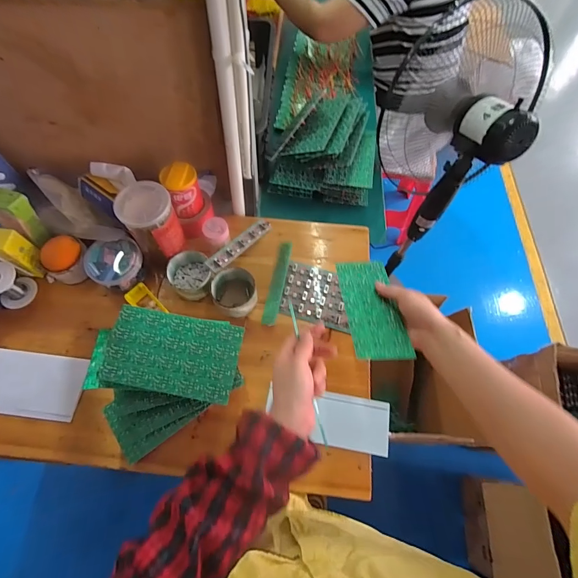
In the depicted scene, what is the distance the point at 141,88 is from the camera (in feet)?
1.765

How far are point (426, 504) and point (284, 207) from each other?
1.253m

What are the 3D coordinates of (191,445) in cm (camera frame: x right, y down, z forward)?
(-15.6, 24.8, 53.3)

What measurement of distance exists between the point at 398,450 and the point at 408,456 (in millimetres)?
47

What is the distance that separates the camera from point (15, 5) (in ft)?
1.360

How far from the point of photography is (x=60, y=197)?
61.1 centimetres

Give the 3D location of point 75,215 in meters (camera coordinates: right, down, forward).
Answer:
(-0.399, -0.138, 0.612)

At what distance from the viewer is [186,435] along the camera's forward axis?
0.537 m

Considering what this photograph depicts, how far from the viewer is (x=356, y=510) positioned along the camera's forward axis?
4.678ft

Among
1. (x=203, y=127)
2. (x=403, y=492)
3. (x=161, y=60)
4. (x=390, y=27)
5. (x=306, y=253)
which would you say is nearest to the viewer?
(x=161, y=60)

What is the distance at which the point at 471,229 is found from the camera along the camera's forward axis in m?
1.817

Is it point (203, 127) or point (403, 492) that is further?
point (403, 492)

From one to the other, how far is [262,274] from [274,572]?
48.0 centimetres

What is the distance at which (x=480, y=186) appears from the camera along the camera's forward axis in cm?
178.5

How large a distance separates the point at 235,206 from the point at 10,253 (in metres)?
0.412

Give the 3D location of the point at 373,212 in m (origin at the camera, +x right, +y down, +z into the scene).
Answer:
(0.193, -0.177, 0.777)

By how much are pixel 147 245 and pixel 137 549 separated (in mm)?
452

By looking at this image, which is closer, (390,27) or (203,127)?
(203,127)

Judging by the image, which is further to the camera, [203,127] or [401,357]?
[203,127]

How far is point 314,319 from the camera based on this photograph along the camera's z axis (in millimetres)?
622

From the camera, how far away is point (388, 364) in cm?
126.9

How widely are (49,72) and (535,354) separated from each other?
1.288 m

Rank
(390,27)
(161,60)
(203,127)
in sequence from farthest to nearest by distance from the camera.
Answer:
1. (390,27)
2. (203,127)
3. (161,60)
